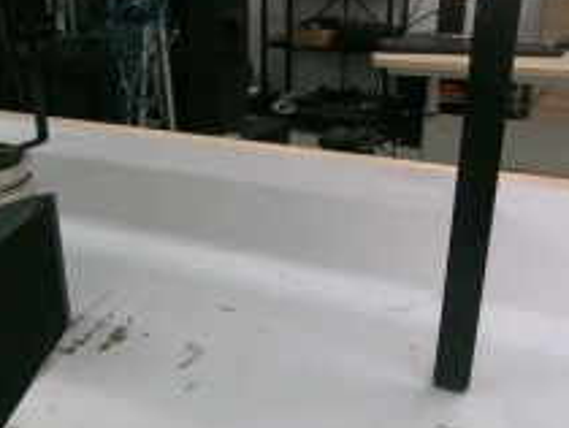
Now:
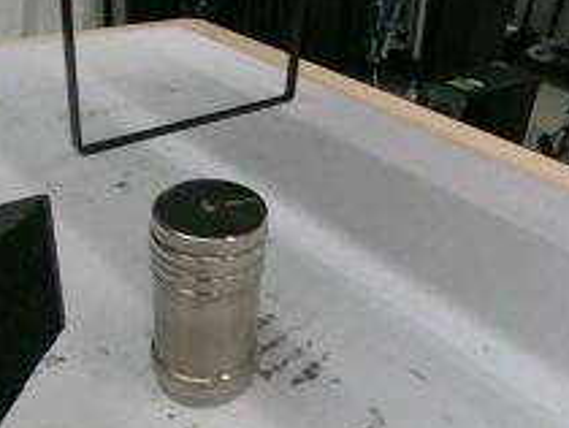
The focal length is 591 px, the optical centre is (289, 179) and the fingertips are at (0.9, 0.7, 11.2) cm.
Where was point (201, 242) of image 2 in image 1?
out of view
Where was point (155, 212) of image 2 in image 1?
out of view
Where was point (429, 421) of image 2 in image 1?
[246, 338]
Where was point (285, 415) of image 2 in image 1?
[99, 376]
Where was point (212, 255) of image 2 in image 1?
out of view
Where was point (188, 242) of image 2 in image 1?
out of view
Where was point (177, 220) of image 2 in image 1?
out of view
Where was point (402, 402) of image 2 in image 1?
[216, 332]
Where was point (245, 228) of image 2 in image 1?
[6, 165]
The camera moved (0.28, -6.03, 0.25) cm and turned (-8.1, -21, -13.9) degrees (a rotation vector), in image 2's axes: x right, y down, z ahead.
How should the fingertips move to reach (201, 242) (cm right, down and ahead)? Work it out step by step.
Same point in image 1: out of view, so can't triangulate
Estimated depth ≈ 18.8 cm
Right of the camera = (x - centre x) × depth / focal length = (201 - 289) × 18.8 / 591 = -2.8 cm
Down from the camera = (y - centre y) × depth / focal length = (242 - 179) × 18.8 / 591 = 2.0 cm
From the fingertips = (right, down, depth) - fingertips = (-2.8, 2.0, 18.8) - (0.9, 0.7, 11.2) = (-3.7, 1.3, 7.6) cm
Is that point where the fingertips would close? no
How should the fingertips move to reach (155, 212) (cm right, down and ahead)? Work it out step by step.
Same point in image 1: out of view, so can't triangulate
Estimated depth ≈ 19.7 cm
Right of the camera = (x - centre x) × depth / focal length = (155 - 289) × 19.7 / 591 = -4.5 cm
Down from the camera = (y - centre y) × depth / focal length = (212 - 179) × 19.7 / 591 = 1.1 cm
From the fingertips = (right, down, depth) - fingertips = (-4.5, 1.1, 19.7) - (0.9, 0.7, 11.2) = (-5.4, 0.4, 8.5) cm
Is that point where the fingertips would close? no
